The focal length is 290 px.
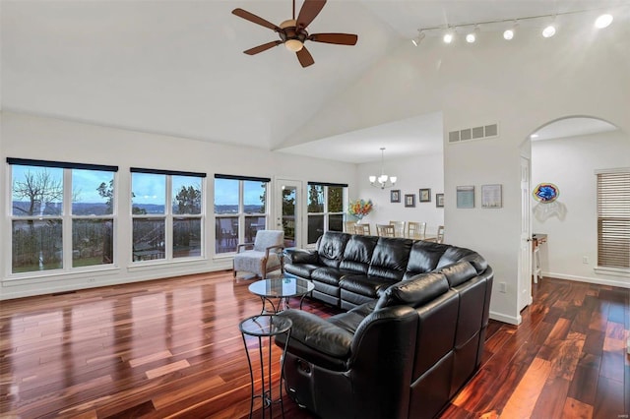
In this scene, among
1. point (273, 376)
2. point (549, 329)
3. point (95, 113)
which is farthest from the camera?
point (95, 113)

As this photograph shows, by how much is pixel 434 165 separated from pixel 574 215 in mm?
2951

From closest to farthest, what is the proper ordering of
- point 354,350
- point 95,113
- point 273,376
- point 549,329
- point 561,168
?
point 354,350 → point 273,376 → point 549,329 → point 95,113 → point 561,168

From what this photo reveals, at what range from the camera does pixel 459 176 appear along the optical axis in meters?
4.09

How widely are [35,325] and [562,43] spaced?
22.5 ft

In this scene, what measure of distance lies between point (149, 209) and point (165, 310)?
99.8 inches

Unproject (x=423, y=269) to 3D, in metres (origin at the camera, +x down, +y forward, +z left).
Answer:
(0.73, 3.63, -1.34)

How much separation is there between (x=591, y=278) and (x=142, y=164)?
8.59 metres

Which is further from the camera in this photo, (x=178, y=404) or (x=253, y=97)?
(x=253, y=97)

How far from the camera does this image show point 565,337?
3227mm

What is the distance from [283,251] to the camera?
5176mm

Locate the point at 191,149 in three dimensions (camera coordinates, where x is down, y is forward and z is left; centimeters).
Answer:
(-124, 612, 256)

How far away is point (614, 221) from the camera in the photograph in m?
5.24

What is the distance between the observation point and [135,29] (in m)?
3.56

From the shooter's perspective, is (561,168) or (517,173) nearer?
(517,173)

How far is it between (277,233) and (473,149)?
3.73 metres

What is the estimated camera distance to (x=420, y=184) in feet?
25.5

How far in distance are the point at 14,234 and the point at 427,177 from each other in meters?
8.27

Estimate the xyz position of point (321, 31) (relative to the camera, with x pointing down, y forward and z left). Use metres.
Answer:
(-2.58, 4.28, -0.09)

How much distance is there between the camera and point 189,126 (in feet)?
18.5

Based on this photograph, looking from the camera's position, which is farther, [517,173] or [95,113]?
[95,113]

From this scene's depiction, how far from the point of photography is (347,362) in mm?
1672

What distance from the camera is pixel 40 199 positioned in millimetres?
4785
